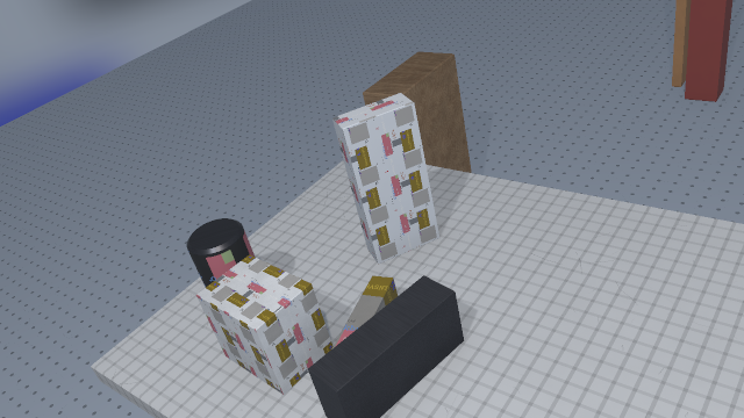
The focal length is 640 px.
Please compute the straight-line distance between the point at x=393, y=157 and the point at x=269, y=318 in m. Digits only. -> 0.243
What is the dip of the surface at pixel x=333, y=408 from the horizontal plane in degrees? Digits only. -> 90
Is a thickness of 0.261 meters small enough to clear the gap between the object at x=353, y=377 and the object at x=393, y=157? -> No.
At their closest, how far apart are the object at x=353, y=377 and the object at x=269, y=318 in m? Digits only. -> 0.059
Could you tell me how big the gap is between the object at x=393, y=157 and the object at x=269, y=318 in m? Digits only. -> 0.134
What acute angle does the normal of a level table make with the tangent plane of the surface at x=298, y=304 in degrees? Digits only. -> 1
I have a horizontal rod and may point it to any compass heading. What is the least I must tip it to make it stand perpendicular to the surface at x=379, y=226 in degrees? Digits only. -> 0
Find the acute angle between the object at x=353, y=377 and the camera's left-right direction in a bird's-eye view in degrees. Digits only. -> 42
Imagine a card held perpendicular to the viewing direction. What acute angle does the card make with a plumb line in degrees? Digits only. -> 33
